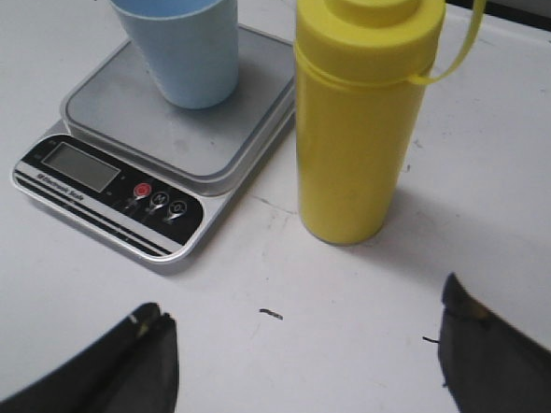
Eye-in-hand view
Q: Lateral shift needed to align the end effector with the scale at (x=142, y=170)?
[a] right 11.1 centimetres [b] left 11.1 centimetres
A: b
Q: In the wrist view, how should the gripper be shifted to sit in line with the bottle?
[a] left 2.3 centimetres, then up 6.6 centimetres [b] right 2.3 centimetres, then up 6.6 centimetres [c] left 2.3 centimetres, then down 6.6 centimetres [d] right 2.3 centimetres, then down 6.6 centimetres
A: b
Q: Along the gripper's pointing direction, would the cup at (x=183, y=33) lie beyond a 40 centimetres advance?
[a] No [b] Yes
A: a
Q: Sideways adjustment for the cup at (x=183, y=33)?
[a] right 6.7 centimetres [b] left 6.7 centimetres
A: b
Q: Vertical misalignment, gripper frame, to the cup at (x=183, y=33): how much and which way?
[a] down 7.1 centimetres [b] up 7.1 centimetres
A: b
